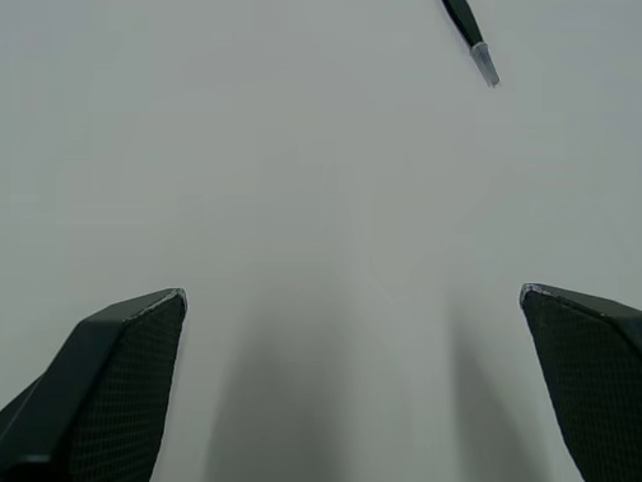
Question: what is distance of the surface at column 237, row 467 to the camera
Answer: 10.2 centimetres

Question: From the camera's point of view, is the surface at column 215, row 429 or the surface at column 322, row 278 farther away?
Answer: the surface at column 322, row 278

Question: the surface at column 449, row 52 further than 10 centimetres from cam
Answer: yes

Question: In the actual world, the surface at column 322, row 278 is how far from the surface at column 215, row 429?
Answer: 4.7 centimetres

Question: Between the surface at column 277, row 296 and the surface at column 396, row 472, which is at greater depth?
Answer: the surface at column 277, row 296

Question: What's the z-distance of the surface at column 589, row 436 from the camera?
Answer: 7.8 centimetres

